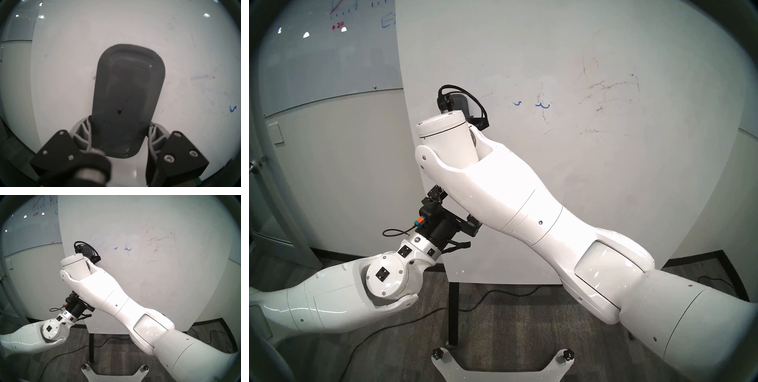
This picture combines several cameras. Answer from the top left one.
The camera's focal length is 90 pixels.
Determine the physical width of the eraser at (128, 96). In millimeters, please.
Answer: I'd estimate 64 millimeters.
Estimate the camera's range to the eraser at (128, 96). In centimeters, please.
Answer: The eraser at (128, 96) sits about 8.7 centimeters away.
